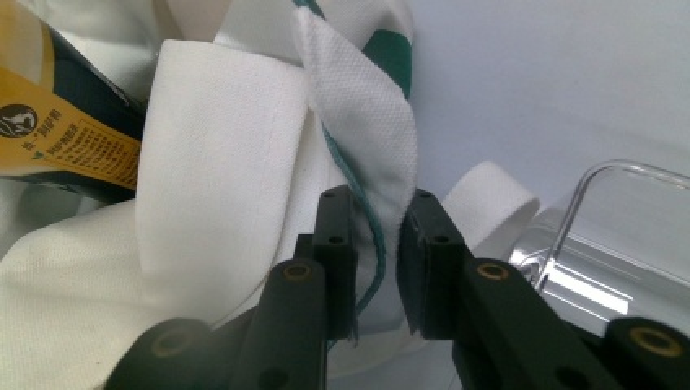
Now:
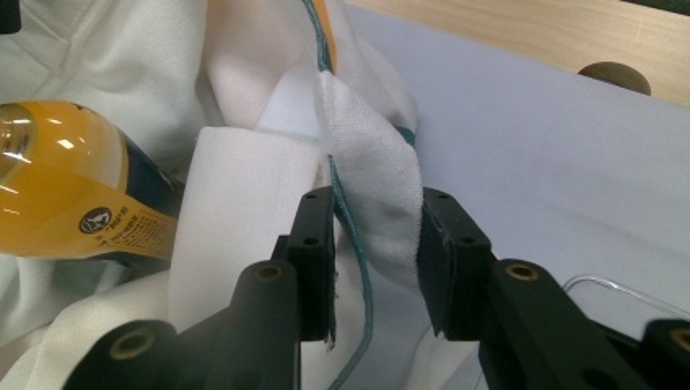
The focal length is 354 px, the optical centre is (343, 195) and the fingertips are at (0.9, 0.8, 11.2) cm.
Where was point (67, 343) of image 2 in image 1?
[28, 274]
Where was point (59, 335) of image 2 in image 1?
[18, 265]
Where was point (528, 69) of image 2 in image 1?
out of view
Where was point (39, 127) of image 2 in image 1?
out of view
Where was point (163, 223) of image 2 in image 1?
[117, 141]
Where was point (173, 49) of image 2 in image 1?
out of view
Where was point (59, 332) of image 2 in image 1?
[17, 262]
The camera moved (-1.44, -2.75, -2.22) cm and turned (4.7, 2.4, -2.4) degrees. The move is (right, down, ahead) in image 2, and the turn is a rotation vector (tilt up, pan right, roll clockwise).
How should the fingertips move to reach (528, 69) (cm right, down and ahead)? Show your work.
Same point in image 1: out of view, so can't triangulate
Depth ≈ 25.0 cm
Right of the camera = (x − centre x) × depth ÷ focal length = (528 − 343) × 25.0 ÷ 354 = 13.1 cm
Down from the camera = (y − centre y) × depth ÷ focal length = (69 − 195) × 25.0 ÷ 354 = -8.9 cm
Offset = (right, down, depth) − fingertips = (13.1, -8.9, 25.0) − (0.9, 0.8, 11.2) = (12.2, -9.7, 13.8) cm
Is that point where the fingertips would close? no
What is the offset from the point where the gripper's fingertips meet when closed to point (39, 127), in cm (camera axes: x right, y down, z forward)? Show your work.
Same point in image 1: out of view, so can't triangulate
Depth ≈ 11.5 cm
Right of the camera = (x − centre x) × depth ÷ focal length = (39 − 343) × 11.5 ÷ 354 = -9.9 cm
Down from the camera = (y − centre y) × depth ÷ focal length = (127 − 195) × 11.5 ÷ 354 = -2.2 cm
Offset = (right, down, depth) − fingertips = (-9.9, -2.2, 11.5) − (0.9, 0.8, 11.2) = (-10.8, -3.0, 0.3) cm
Is that point where the fingertips would close? no
